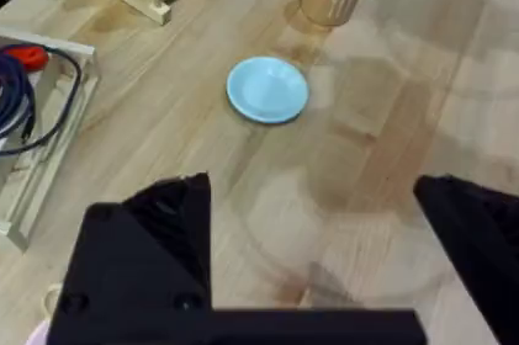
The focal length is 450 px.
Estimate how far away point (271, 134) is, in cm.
42.0
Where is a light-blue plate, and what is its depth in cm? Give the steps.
Pixel: (266, 81)
Opposite edges: (227, 89), (307, 89)
Size in pixels = 307 - 227 = 80 px
Real size ~ 7.8 cm
Distance = focal length * real size / size in pixels = 450 * 7.8 / 80 = 43.9 cm
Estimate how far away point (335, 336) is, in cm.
9.1
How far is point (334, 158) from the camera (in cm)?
41.1
